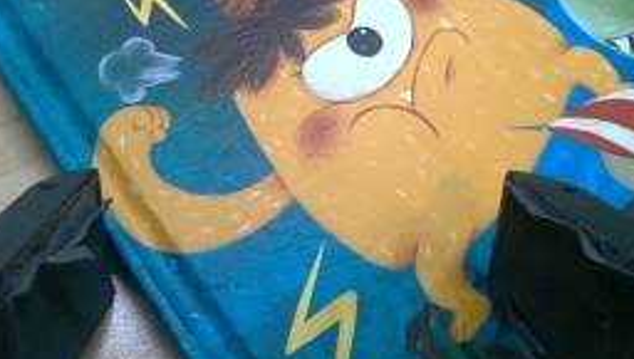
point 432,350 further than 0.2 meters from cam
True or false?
False
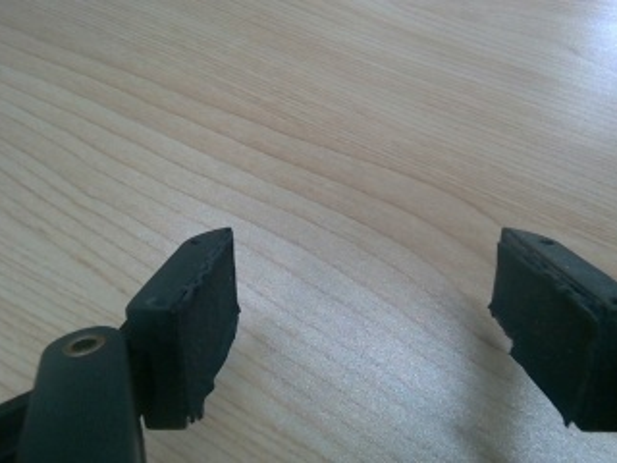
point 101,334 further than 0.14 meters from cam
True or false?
False
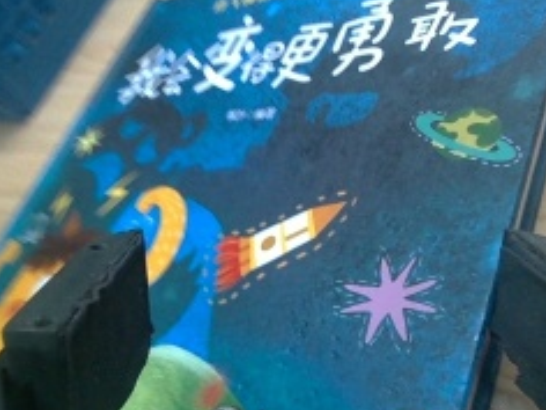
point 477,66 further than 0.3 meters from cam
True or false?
False
